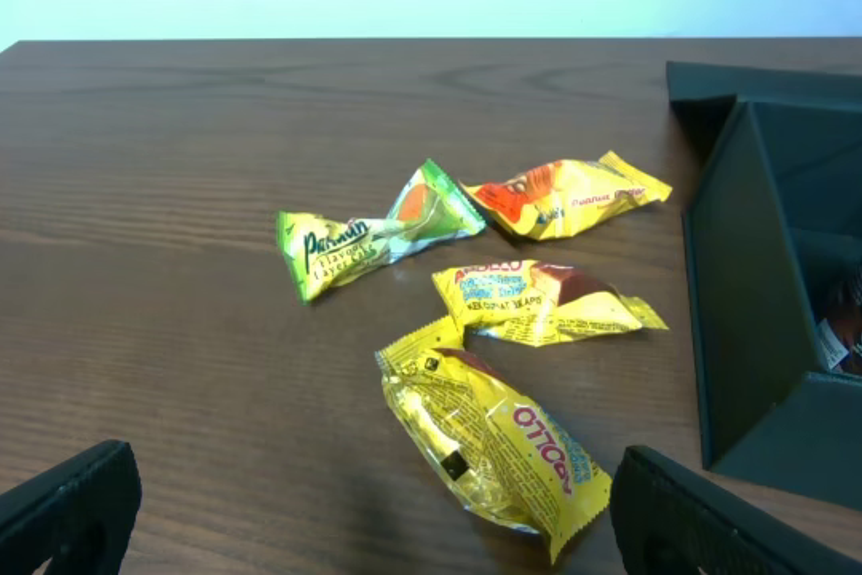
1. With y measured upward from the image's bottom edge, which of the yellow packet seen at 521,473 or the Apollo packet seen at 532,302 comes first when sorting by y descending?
the Apollo packet
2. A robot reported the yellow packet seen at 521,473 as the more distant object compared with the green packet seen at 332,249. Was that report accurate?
no
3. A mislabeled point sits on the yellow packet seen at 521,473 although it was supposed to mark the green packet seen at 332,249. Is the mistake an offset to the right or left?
right
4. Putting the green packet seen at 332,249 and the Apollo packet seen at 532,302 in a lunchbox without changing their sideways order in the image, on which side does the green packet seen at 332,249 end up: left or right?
left
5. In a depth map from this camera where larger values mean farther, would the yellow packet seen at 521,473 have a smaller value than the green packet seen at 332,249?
yes
